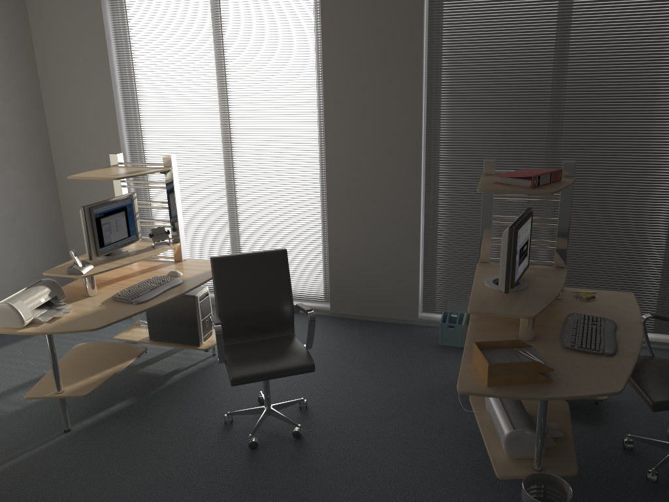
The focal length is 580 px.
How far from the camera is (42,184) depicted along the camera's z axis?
556cm

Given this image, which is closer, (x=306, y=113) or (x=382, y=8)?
(x=382, y=8)

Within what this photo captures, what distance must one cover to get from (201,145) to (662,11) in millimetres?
3789

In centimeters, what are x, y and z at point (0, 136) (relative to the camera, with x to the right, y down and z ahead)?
(-292, -100, 508)

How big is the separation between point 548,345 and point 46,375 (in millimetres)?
3115

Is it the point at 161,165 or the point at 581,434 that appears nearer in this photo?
the point at 581,434

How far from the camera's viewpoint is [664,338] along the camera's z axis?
4.55m

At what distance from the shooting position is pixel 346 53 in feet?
14.9

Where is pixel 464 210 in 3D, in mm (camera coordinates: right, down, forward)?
(1054, -332, 4708)

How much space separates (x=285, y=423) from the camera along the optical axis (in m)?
3.68

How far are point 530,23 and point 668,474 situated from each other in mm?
3052

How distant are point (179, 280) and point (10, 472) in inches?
59.6

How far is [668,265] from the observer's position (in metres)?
4.38

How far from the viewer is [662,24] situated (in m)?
3.94

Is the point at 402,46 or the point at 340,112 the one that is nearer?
the point at 402,46

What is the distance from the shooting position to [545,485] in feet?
8.66

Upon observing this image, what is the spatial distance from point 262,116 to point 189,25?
38.7 inches

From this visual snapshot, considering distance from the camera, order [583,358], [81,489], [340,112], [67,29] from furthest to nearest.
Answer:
[67,29]
[340,112]
[81,489]
[583,358]

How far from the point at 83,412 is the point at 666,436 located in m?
3.66

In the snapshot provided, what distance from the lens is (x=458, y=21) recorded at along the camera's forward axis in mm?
4306

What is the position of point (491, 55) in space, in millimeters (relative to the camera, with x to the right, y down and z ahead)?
(1169, -1456, 4312)

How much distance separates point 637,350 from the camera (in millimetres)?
2951

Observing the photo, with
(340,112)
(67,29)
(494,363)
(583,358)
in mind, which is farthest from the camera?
(67,29)
